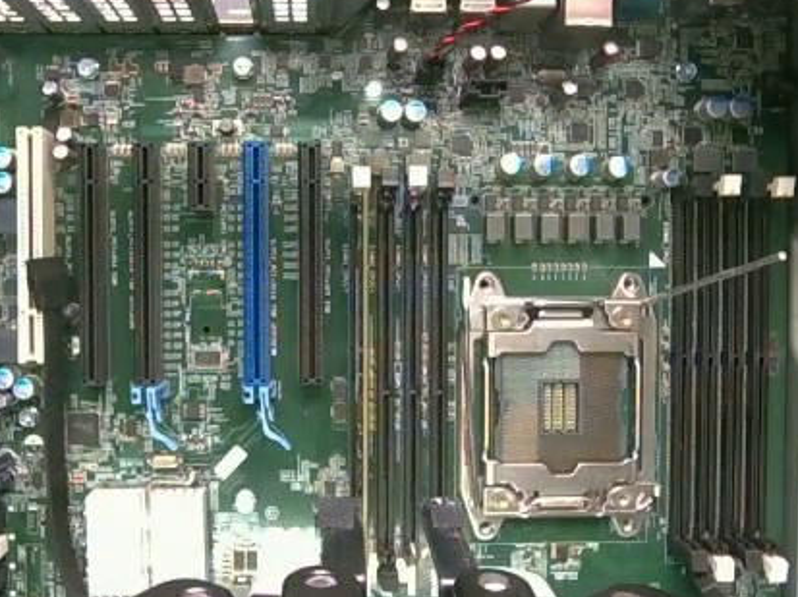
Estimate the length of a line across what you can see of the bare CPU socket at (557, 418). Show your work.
True size: about 8.3 cm
Opposite edges: (557, 298), (557, 516)
Size in the image = 516 - 298 = 218 px
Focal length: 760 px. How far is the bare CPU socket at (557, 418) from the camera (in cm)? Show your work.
Depth = focal length * true size / size in the image = 760 * 8.3 / 218 = 28.9 cm
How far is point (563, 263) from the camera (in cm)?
29.3
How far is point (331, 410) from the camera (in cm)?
29.2
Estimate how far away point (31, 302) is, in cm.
27.5
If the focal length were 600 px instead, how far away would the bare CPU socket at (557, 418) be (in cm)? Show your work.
Depth = focal length * true size / size in the image = 600 * 8.3 / 218 = 22.8 cm
